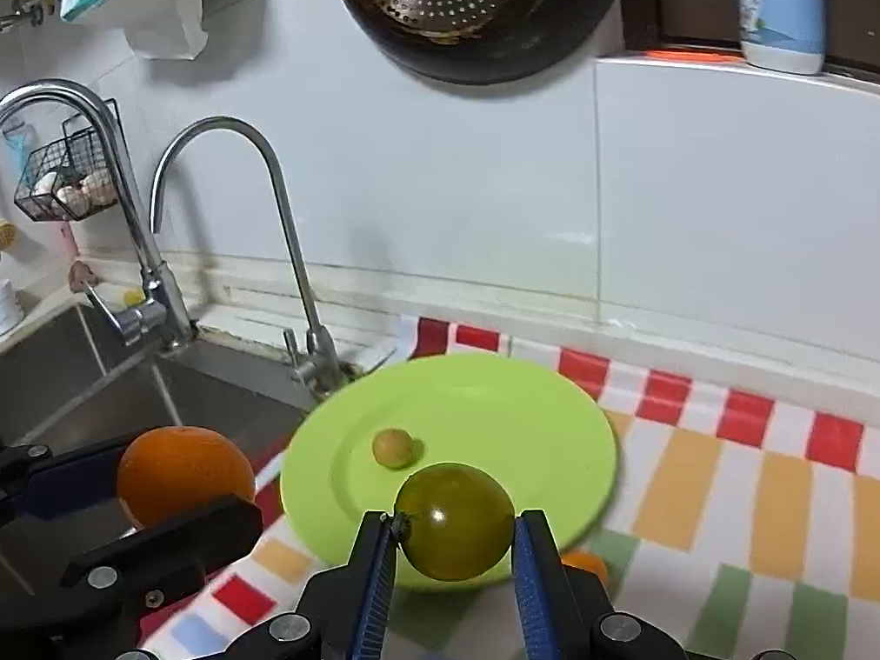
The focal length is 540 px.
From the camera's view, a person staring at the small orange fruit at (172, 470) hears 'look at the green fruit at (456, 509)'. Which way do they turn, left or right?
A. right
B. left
A
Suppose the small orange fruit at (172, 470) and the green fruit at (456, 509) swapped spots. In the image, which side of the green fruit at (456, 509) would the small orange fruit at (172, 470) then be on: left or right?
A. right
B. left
A
